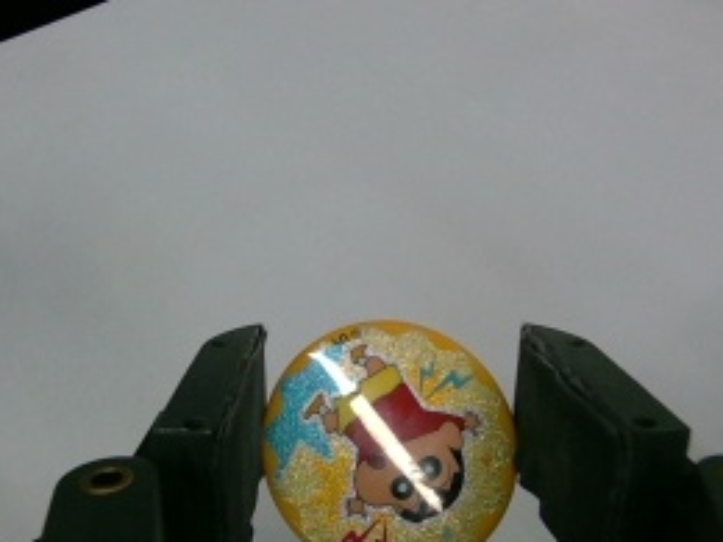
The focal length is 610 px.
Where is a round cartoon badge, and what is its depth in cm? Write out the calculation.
Location: (387, 423)
Opposite edges: (265, 450), (513, 450)
Apparent size = 513 − 265 = 248 px
True size ≈ 3.7 cm
Distance from the camera = focal length × true size / apparent size = 610 × 3.7 / 248 = 9.1 cm
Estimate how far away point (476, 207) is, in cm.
20.9
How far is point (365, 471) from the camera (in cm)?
8.6
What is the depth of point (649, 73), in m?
0.25
